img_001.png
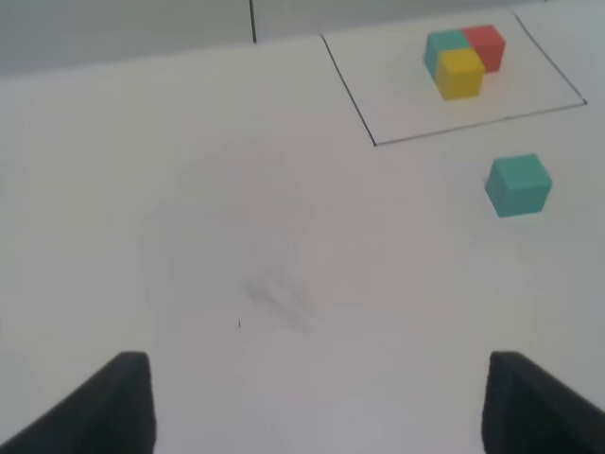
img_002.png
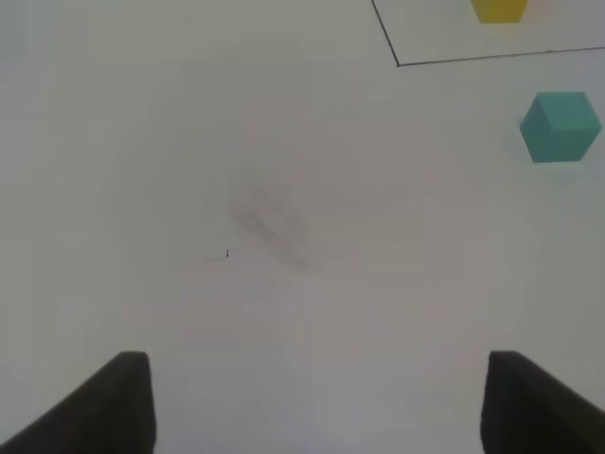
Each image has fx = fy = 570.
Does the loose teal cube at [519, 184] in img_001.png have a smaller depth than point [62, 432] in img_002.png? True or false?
False
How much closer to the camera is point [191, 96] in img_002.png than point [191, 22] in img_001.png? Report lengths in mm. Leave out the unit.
217
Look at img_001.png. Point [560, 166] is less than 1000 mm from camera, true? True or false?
True
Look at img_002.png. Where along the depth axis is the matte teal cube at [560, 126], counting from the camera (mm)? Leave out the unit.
446
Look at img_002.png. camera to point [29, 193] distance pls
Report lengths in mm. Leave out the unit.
426
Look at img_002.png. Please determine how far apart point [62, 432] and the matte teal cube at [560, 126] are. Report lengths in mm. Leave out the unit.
442
